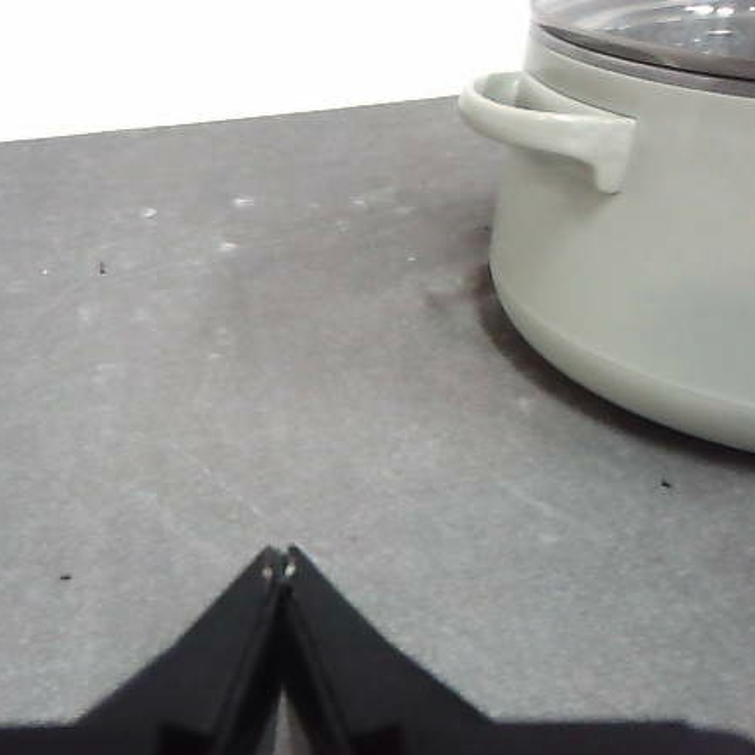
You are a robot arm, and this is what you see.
<question>Figure out the three-component gripper-frame offset to the lid. Use mm. A rough figure will do. Leave out the unit. Count right and up and forward as positive.</question>
<answer>(216, 108, 285)</answer>
<question>Based on the wrist camera, what up or down move of the end effector aligns it with the pot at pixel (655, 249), in mm? A rough figure will do. Leave out the unit. Count up as positive.</question>
<answer>32</answer>
<question>Check whether the pot lies right of the TCP. Return a boolean.</question>
<answer>True</answer>
<question>how far till the fingertips are even with the pot
Use mm. A rough figure will do. Leave out the unit.</question>
<answer>150</answer>
